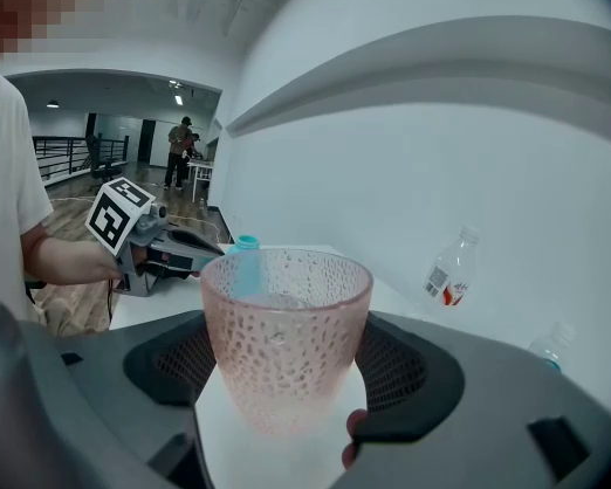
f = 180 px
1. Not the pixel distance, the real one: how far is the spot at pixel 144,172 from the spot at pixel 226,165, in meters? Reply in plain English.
It comes to 3.25 m.
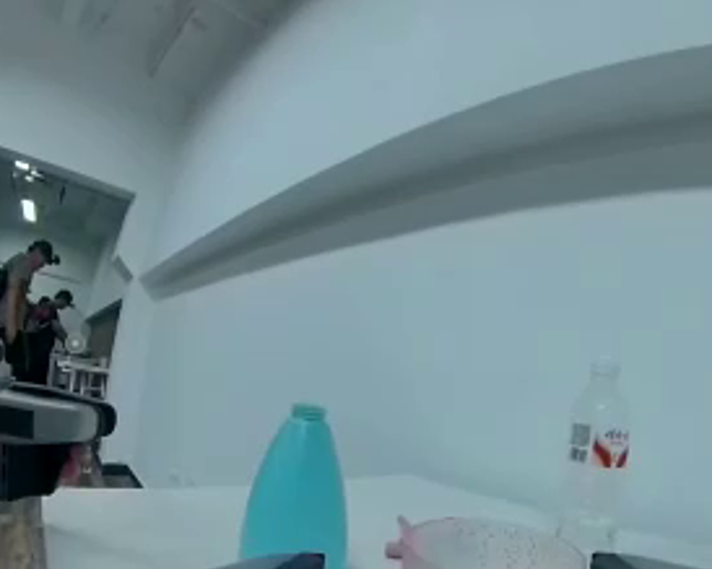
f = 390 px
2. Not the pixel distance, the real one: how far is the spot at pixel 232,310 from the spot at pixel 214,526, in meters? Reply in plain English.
It comes to 1.52 m.
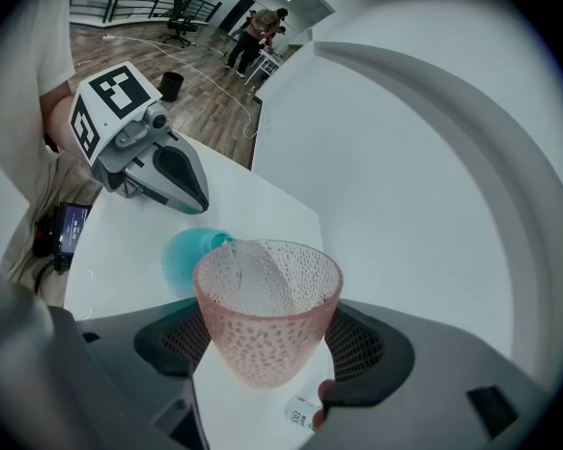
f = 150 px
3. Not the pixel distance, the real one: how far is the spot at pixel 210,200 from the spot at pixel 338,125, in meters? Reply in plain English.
It comes to 0.91 m.
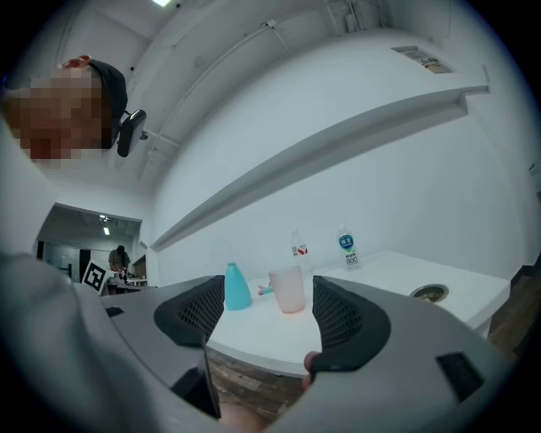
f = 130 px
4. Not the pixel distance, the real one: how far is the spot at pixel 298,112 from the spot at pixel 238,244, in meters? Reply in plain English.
It comes to 1.22 m.
